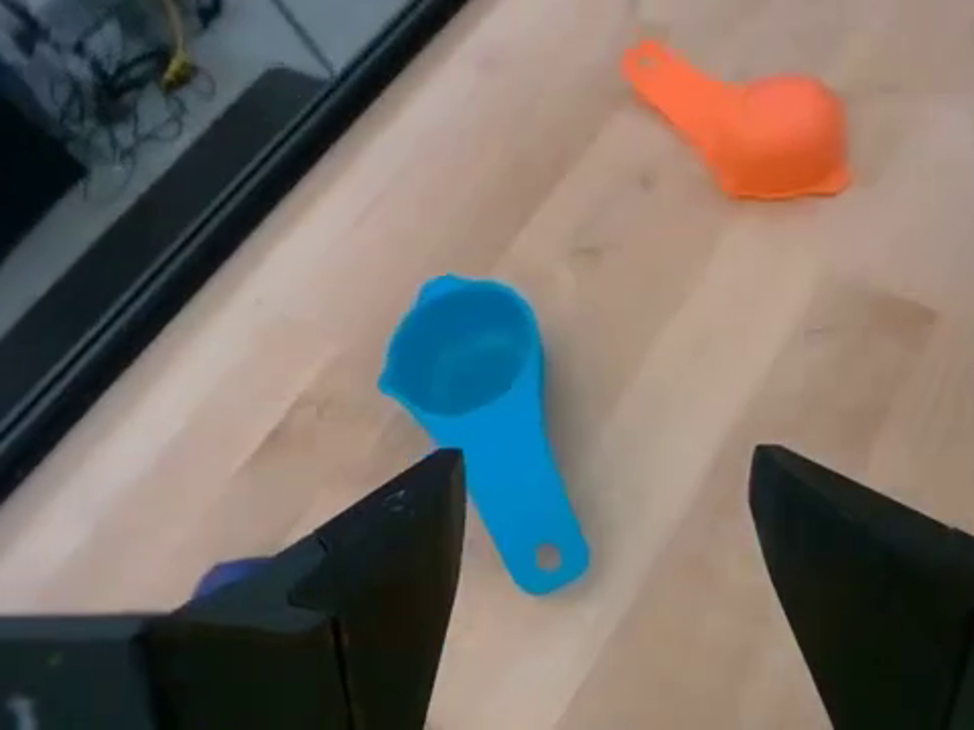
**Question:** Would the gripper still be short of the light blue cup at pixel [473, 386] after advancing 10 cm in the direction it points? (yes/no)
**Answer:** Yes

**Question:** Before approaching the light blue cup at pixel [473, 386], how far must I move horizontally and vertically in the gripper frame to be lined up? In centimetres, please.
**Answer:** It's 4.4 cm to the left and 5.1 cm down in the gripper's frame.

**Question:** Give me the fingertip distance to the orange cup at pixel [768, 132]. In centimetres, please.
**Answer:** 23.8 cm away.

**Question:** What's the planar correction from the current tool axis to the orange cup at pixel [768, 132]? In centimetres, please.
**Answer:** The in-plane displacement from the gripper axis to the orange cup at pixel [768, 132] amounts to 8.7 cm to the right and 5.6 cm up.

